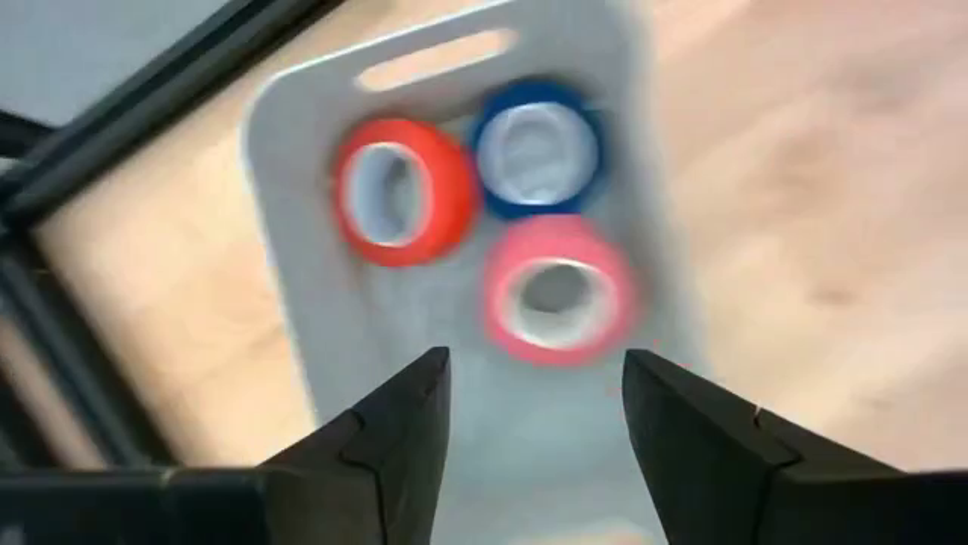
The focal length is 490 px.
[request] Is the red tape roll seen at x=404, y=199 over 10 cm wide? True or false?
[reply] false
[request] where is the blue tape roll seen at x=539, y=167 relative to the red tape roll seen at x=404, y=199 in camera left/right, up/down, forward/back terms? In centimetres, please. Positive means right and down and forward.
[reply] (6.1, -1.0, -2.2)
